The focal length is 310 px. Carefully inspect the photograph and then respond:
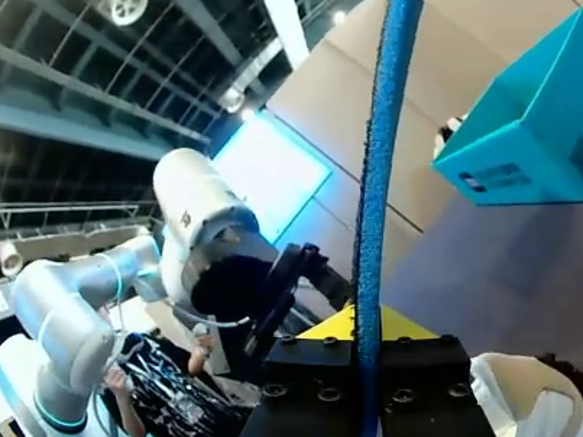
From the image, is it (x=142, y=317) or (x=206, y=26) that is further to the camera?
(x=206, y=26)

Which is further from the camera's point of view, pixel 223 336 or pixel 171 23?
pixel 171 23

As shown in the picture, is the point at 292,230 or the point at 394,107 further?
the point at 292,230

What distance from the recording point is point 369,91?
6.199 feet

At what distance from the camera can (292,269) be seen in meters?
0.272

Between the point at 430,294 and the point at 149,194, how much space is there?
24.211 feet

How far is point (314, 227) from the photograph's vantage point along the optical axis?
1.924 m

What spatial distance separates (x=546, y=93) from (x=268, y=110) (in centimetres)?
197.2

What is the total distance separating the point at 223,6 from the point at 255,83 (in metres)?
2.140

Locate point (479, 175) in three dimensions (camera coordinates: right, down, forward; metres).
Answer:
(0.316, -0.071, 0.442)

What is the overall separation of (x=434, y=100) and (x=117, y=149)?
534.7cm

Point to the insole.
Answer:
(392, 130)

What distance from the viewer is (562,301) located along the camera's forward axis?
0.672 feet

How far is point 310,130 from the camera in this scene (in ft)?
6.589

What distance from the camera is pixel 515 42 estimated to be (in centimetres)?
145.2

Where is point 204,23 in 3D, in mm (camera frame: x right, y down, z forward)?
(-1742, -3276, 4428)

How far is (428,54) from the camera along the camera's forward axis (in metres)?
1.757

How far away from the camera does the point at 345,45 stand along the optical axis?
1880mm
